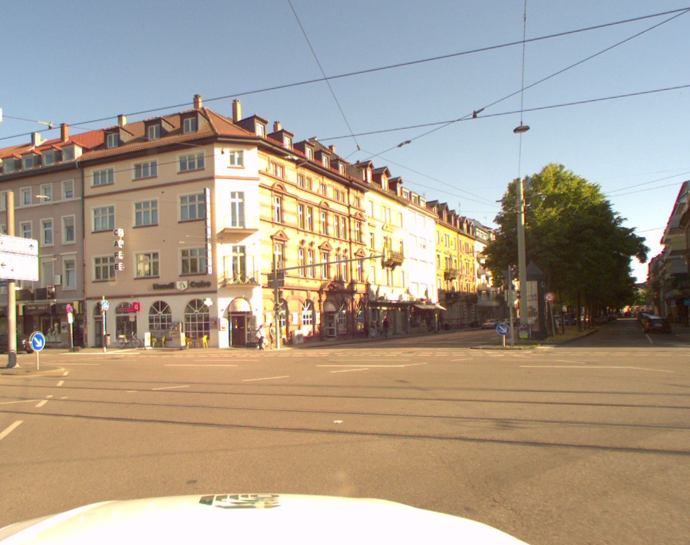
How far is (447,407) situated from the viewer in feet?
27.2

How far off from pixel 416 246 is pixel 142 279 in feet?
125

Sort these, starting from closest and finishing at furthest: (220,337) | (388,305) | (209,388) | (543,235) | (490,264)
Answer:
(209,388)
(220,337)
(543,235)
(490,264)
(388,305)

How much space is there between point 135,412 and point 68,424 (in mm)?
1237

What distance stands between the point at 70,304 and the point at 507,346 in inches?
1064

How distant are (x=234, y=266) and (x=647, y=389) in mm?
26386

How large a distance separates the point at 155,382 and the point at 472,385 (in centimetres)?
736

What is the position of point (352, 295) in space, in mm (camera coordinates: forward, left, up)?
(47345, -307, -2155)

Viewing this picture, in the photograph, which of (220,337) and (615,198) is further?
(615,198)

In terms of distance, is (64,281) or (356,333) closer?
(64,281)

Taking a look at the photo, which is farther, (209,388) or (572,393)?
(209,388)

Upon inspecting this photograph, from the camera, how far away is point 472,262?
284 ft

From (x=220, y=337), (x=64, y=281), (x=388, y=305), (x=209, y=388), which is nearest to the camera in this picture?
(x=209, y=388)

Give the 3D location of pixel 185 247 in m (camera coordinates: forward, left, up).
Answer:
(33.34, 11.34, 1.82)

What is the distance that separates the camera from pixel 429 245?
65734mm

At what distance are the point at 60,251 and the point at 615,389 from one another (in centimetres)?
3715

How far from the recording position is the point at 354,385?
35.9 ft

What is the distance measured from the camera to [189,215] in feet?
110

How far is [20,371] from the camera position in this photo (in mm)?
14185

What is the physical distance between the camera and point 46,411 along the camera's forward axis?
24.6ft

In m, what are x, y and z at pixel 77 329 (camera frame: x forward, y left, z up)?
(35.25, 21.24, -4.39)

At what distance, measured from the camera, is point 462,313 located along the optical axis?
79.8 m

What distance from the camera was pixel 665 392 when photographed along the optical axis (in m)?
10.1
